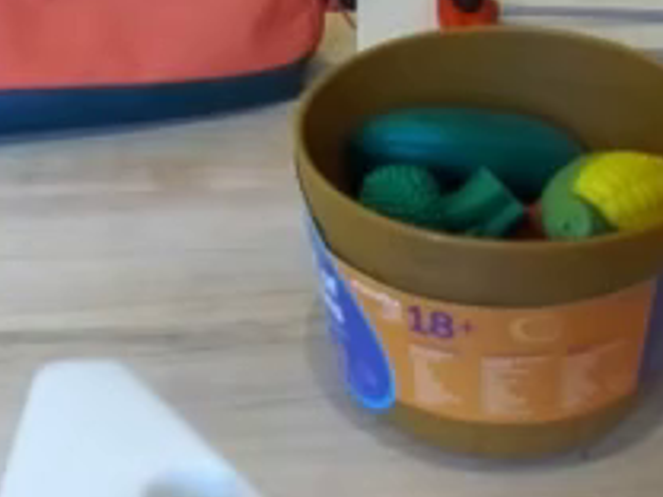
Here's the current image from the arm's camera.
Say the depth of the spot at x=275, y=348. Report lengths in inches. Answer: about 17.3in
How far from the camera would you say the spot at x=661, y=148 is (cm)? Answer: about 40.8cm
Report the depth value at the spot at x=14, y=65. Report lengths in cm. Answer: about 54.6cm
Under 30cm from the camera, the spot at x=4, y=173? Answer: no
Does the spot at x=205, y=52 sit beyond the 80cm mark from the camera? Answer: no
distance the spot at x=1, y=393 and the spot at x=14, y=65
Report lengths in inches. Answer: about 7.4in
